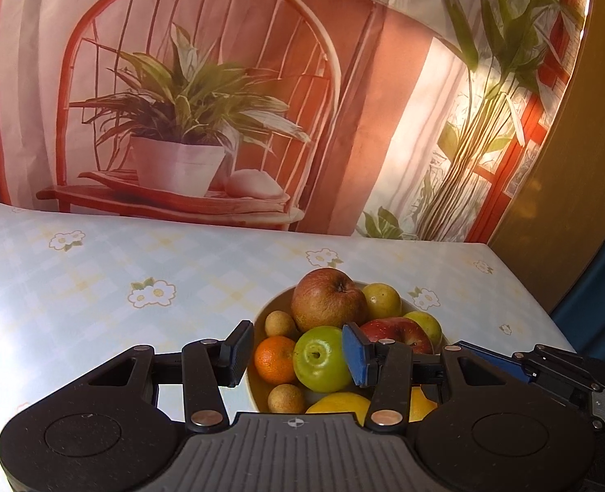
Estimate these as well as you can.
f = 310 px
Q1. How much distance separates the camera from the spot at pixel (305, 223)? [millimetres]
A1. 530

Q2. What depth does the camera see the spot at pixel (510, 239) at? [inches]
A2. 25.2

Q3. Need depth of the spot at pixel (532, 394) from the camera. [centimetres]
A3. 5.4

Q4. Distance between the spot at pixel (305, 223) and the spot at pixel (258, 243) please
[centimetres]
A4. 18.4

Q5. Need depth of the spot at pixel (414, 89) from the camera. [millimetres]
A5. 407

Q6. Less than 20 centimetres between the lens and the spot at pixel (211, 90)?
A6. no

